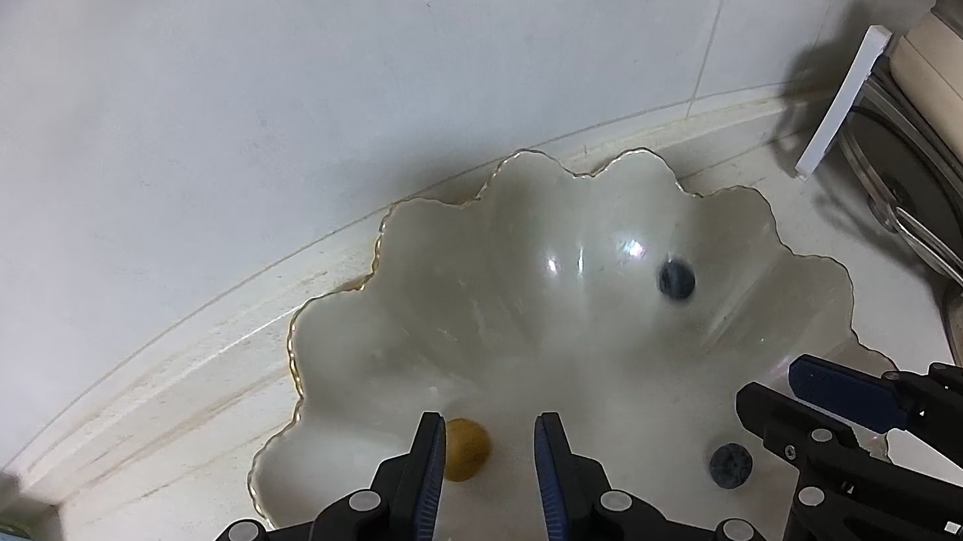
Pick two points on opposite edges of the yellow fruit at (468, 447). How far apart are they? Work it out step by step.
Real span ≈ 2.8 cm
Endpoints: (467, 479), (469, 419)
Span in the image = sqrt((469 - 467)^2 + (479 - 419)^2) = 60 px
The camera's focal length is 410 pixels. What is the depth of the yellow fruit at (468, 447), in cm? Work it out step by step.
Distance from the camera = focal length * real span / span in the image = 410 * 2.8 / 60 = 19.1 cm
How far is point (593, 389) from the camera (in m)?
0.200
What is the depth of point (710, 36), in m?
0.178
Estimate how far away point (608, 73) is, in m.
0.177
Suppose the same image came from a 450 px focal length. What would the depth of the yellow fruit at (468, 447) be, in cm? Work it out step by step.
Distance from the camera = focal length * real span / span in the image = 450 * 2.8 / 60 = 21.0 cm
